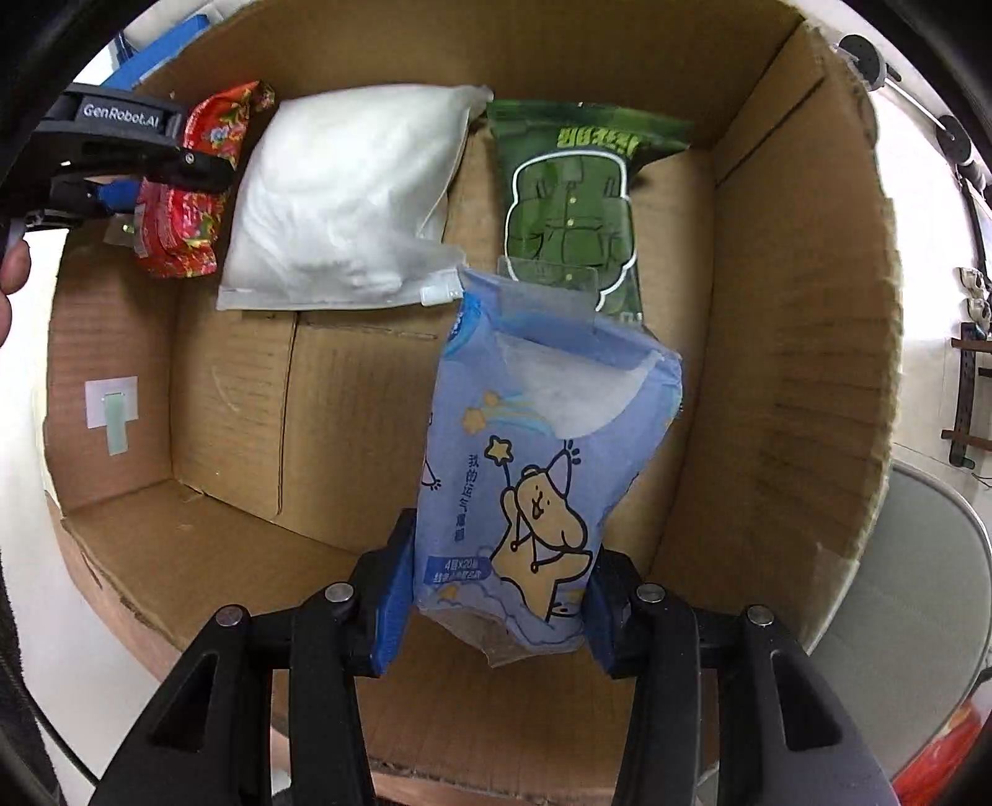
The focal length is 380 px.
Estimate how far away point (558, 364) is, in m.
0.08
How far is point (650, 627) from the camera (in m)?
0.06
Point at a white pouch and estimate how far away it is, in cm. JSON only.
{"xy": [348, 198], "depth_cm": 12.0}
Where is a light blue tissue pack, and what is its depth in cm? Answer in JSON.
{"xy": [539, 459], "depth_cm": 8.1}
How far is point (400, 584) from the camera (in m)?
0.08
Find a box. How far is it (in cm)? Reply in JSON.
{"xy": [793, 371], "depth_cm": 9.2}
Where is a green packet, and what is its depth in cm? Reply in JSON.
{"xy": [571, 205], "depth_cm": 11.7}
